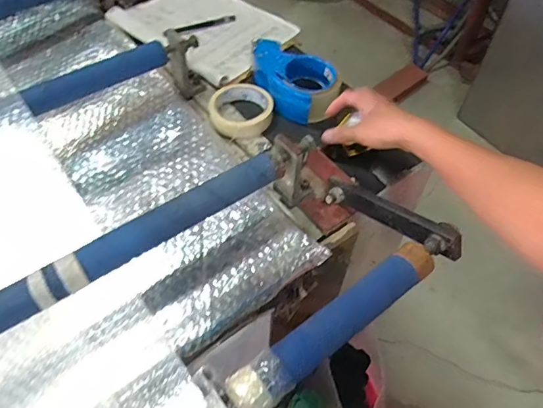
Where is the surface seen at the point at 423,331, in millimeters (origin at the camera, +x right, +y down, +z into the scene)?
(417, 352, 1261)

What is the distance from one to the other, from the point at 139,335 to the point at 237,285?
116mm

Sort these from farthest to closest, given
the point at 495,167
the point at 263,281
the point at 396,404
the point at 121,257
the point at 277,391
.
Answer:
the point at 396,404
the point at 263,281
the point at 121,257
the point at 495,167
the point at 277,391

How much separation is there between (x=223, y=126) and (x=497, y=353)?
104.3 cm

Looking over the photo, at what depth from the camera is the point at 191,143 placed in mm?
645

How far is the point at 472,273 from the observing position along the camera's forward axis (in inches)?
50.90

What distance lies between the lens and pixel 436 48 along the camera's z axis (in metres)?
2.009

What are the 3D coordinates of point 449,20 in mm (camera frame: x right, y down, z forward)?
(811, -835, 2089)

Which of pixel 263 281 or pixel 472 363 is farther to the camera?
pixel 472 363

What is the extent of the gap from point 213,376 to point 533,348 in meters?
1.208

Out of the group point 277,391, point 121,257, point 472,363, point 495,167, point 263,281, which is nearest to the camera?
point 277,391

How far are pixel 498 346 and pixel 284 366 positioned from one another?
1108mm

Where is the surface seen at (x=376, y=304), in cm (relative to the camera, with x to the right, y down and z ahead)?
(9.4, 9.0, 41.2)

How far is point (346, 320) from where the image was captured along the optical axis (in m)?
0.407

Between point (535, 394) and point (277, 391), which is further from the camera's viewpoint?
point (535, 394)

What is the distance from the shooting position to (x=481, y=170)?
41.7cm

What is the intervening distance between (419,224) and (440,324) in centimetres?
91.4

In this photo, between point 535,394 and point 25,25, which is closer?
point 25,25

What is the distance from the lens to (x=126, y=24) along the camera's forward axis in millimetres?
814

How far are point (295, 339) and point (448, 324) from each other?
3.371 feet

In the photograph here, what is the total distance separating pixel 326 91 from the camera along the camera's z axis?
669 millimetres

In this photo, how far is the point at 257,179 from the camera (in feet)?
1.650

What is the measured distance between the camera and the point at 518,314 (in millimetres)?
1284
